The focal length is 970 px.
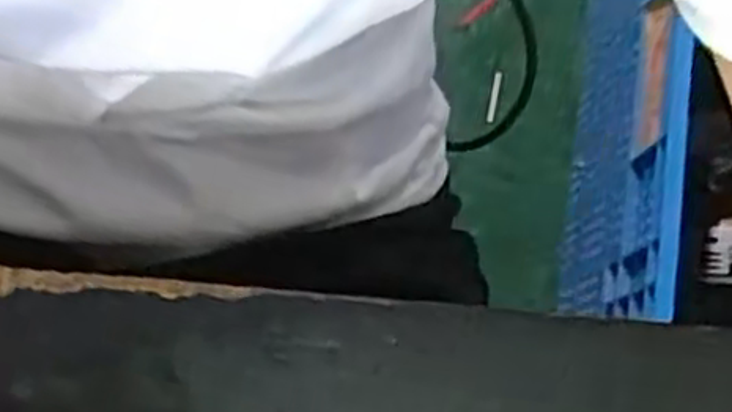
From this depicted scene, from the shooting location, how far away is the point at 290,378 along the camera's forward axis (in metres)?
0.323

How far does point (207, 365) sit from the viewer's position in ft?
1.045

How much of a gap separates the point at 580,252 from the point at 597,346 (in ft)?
2.233

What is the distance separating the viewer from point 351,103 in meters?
0.454

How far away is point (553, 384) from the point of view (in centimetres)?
33.0

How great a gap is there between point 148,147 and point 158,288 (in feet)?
0.391

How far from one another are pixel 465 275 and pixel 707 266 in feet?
1.595

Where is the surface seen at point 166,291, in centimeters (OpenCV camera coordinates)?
(-6.8, 2.9, 32.4)

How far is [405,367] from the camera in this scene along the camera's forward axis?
0.328m

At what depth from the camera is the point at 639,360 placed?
33.1 cm

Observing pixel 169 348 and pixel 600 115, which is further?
pixel 600 115

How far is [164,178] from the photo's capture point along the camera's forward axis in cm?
43.4

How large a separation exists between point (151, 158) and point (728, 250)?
0.677 metres

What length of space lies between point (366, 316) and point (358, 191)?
0.151 meters

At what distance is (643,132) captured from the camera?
2.941ft

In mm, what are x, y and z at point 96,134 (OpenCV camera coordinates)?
(-120, -32, 421)

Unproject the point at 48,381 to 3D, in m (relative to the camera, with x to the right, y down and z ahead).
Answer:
(-0.107, 0.059, 0.312)

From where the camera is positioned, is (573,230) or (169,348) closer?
(169,348)

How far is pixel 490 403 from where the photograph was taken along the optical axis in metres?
0.328

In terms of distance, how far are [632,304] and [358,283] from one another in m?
0.368
